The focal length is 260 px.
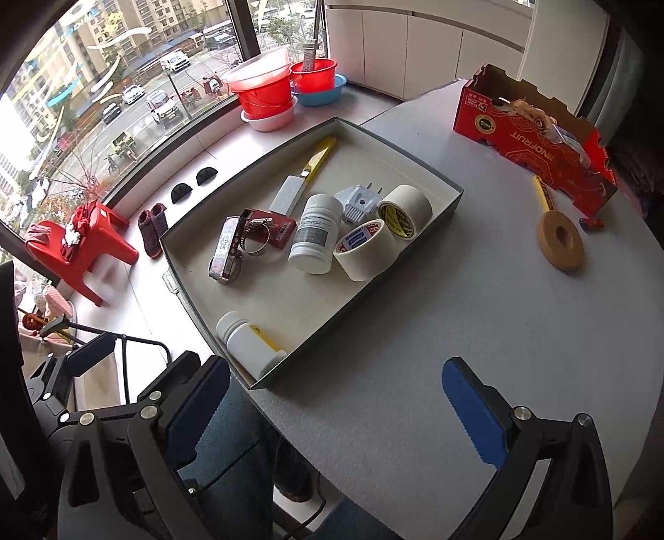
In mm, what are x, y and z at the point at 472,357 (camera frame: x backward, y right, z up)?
(-210, 130, -69)

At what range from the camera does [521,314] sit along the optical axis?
219 millimetres

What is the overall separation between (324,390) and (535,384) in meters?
0.218

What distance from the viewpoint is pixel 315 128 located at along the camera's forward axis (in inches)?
11.73

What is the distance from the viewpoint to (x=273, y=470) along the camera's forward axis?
0.292 m

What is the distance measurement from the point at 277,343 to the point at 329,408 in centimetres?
7.5

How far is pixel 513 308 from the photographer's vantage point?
222mm

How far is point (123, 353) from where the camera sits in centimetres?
59.2

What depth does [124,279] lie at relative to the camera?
3.057ft

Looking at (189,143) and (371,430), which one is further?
(189,143)

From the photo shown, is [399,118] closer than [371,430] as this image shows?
No

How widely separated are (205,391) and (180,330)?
0.905 metres

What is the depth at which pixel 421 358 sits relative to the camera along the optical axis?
0.215m

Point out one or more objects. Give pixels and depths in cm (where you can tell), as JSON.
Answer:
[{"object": "shallow grey tray", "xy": [415, 237]}, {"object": "yellow pencil", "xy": [546, 195], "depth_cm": 26.6}, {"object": "white plug", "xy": [359, 202], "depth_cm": 24.5}, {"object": "brown tape ring", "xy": [560, 241]}, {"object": "red cardboard box", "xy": [535, 133]}]

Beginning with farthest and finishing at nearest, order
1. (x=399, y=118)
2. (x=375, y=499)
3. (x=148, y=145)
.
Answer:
(x=148, y=145)
(x=399, y=118)
(x=375, y=499)

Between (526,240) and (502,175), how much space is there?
11.3cm

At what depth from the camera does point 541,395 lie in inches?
7.20

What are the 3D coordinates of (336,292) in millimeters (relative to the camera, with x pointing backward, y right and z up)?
(-240, 2, -8)
